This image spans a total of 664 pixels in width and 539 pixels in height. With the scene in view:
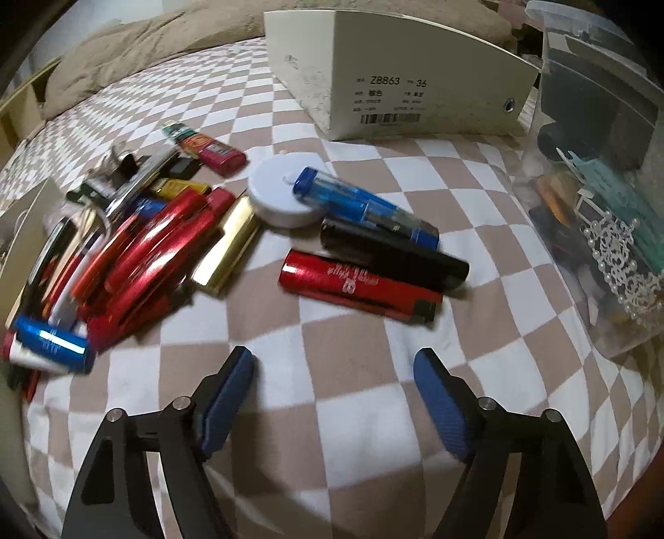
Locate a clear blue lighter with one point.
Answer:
(364,205)

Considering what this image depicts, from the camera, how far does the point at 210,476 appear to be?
3.15 inches

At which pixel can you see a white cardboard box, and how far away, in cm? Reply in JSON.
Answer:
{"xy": [397, 94], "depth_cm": 16.1}

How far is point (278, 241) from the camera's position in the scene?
13.9cm

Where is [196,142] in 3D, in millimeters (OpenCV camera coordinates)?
(-116, -122, 171)

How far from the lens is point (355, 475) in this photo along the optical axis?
8.7 cm

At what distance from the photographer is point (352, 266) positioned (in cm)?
12.4

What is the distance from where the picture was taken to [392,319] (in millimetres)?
122

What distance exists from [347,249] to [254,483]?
120mm

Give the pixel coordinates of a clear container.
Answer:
[597,207]

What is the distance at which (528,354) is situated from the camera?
11.4 cm

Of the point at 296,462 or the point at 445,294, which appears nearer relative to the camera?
the point at 296,462

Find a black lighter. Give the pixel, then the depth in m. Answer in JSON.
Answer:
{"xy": [394, 253], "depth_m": 0.121}

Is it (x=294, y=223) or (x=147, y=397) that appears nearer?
(x=147, y=397)

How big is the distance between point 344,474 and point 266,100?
0.329 metres

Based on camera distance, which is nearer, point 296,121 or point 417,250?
point 417,250

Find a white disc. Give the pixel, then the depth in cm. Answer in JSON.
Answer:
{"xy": [281, 195], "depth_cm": 13.4}

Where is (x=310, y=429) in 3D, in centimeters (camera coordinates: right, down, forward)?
(-0.9, 6.3, 9.6)

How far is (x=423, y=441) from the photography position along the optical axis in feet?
0.312

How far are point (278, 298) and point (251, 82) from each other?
332 millimetres

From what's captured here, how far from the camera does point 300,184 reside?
12.9cm

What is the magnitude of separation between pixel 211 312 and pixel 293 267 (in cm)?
4.8
